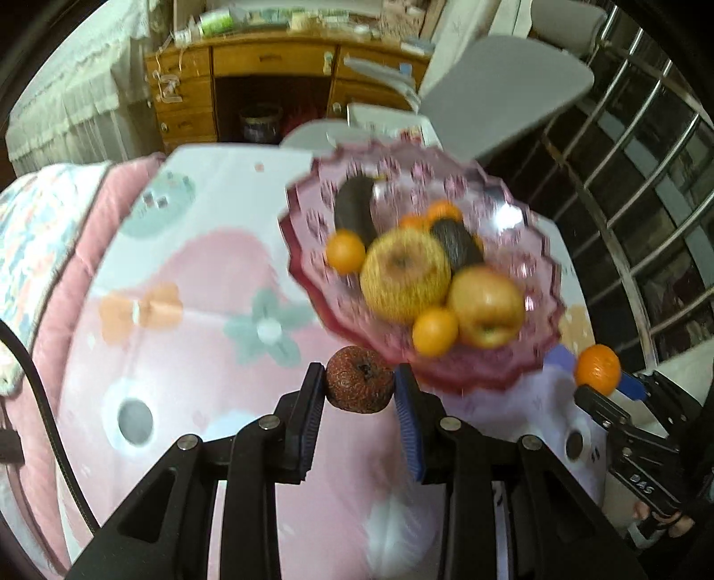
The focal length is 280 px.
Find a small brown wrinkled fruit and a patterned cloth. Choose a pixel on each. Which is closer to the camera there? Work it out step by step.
Small brown wrinkled fruit: at (359, 386), depth ≈ 10.9 cm
Patterned cloth: at (178, 357), depth ≈ 19.3 cm
Depths: 10.9 < 19.3
Closer to the camera: small brown wrinkled fruit
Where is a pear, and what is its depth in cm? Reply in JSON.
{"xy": [404, 272], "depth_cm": 18.4}
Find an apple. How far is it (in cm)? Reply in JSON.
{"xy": [486, 307], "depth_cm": 16.9}
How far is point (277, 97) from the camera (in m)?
1.107
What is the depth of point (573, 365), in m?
0.263
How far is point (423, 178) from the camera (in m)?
0.289
